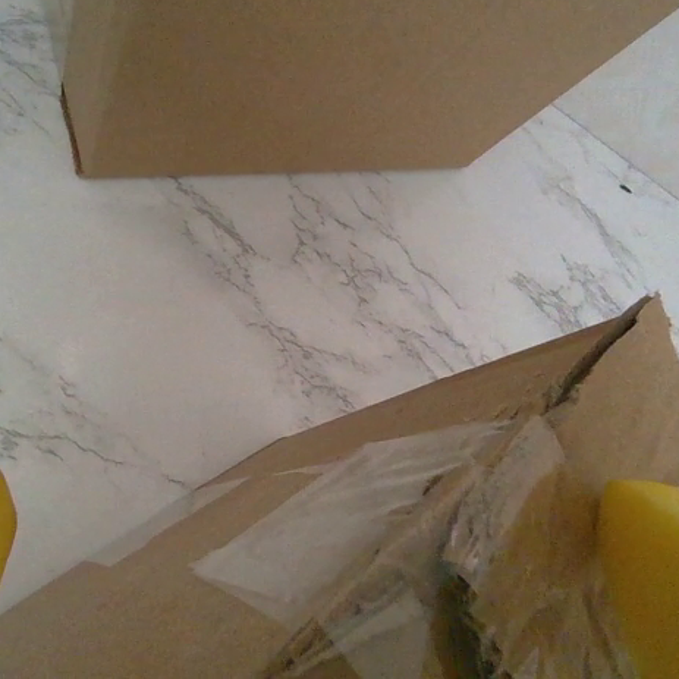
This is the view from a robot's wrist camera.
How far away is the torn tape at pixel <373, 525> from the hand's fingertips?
~1.5 cm

